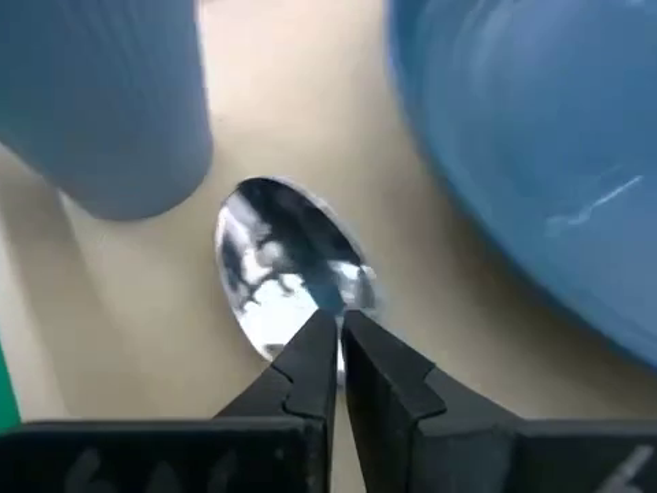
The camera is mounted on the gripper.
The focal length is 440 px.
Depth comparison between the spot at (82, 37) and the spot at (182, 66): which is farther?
The spot at (182, 66).
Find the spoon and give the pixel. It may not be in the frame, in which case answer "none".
(282, 267)
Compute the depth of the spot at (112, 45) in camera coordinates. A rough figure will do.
Approximately 3 inches.
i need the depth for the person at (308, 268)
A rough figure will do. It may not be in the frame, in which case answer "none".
none
